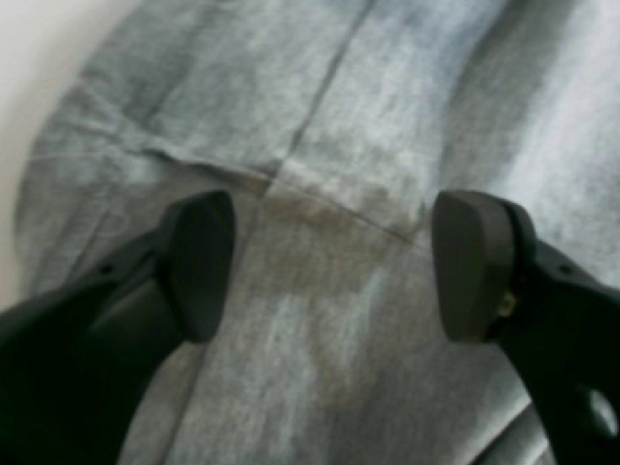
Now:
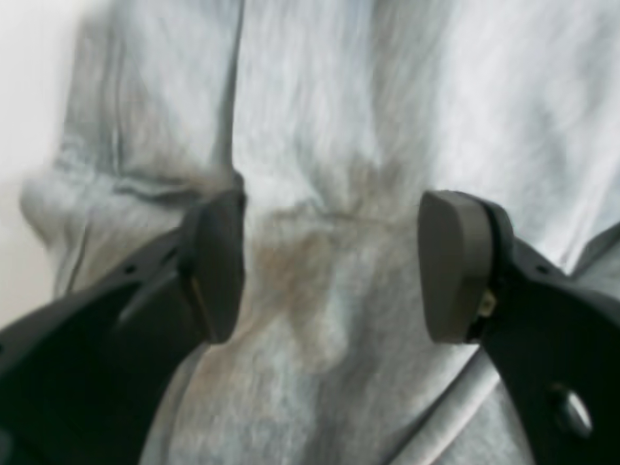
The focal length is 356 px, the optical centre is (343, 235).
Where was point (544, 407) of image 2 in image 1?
on the gripper
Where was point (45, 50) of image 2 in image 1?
out of view
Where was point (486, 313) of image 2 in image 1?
on the gripper
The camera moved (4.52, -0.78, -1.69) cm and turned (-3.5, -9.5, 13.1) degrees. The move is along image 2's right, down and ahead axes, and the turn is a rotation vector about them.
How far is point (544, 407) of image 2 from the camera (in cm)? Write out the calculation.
In image 1: it moves with the camera, so can't triangulate
Estimated depth: about 7.3 cm
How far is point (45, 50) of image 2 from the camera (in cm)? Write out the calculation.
In image 1: out of view, so can't triangulate
Estimated depth: about 13.1 cm
